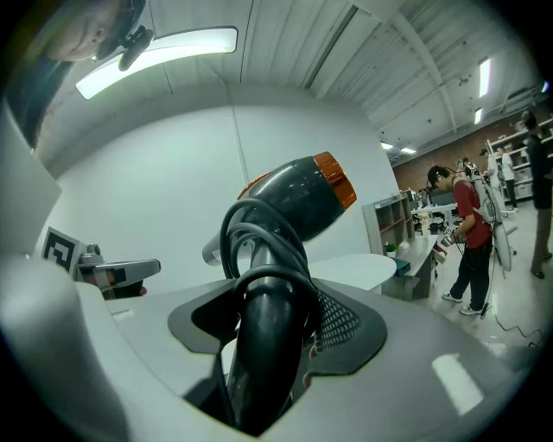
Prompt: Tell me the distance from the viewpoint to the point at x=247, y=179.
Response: Roughly 34 inches.

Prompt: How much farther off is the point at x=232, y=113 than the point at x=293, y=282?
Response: Roughly 32 inches.

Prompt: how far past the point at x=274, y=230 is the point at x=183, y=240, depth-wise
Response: Roughly 24 inches.

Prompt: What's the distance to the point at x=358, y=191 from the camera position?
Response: Roughly 44 inches.

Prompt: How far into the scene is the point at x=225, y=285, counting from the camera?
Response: Roughly 4 inches.

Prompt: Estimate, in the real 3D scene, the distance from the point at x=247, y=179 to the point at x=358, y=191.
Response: Roughly 40 inches.

